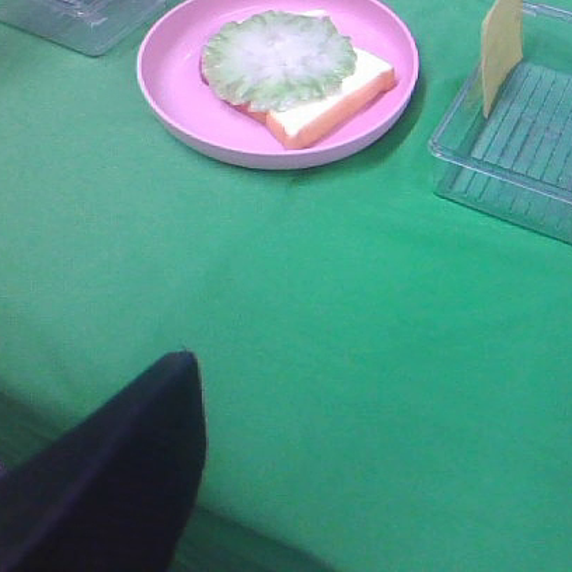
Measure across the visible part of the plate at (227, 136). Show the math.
Real size: about 20.0 cm
Edges: (138, 73), (417, 73)
Apparent size = 417 - 138 = 279 px
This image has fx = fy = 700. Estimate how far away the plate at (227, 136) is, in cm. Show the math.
Distance = focal length * real size / apparent size = 700 * 20.0 / 279 = 50.2 cm
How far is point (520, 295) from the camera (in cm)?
42.8
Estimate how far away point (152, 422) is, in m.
0.095
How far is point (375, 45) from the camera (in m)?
0.564
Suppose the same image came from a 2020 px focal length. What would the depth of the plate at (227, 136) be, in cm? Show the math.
Distance = focal length * real size / apparent size = 2020 * 20.0 / 279 = 144.8 cm
